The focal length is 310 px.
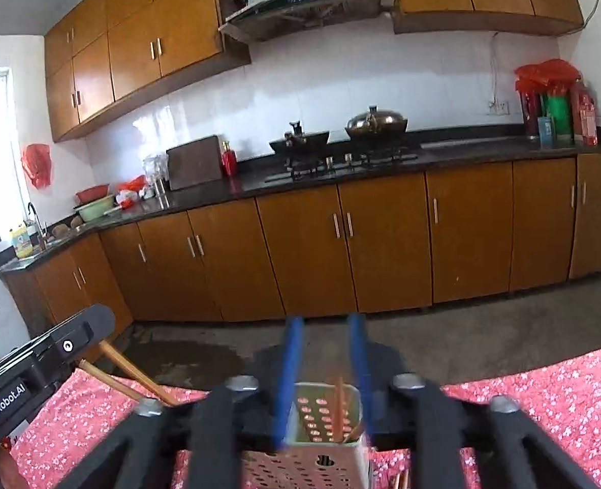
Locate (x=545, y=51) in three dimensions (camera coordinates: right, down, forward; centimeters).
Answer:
(154.5, -126.0, 126.2)

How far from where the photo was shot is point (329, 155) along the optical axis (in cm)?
156.6

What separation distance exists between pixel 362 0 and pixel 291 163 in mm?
959

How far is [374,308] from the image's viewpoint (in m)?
1.531

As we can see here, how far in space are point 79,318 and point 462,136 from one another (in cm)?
195.3

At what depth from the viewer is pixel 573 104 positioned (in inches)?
43.33

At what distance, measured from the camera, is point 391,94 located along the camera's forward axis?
163.9cm

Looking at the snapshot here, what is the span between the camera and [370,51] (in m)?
1.567

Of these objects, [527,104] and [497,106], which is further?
[497,106]

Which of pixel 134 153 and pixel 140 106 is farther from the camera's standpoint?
pixel 134 153

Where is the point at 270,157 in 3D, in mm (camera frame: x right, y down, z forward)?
(-197, -545, 1933)

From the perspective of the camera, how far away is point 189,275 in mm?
1687

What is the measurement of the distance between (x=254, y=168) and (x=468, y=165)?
4.234 ft

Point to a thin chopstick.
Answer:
(339, 404)

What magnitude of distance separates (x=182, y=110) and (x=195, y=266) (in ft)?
3.640

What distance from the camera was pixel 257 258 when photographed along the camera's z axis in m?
1.554

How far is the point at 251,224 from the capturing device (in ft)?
4.887

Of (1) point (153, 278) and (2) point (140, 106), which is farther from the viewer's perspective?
(2) point (140, 106)
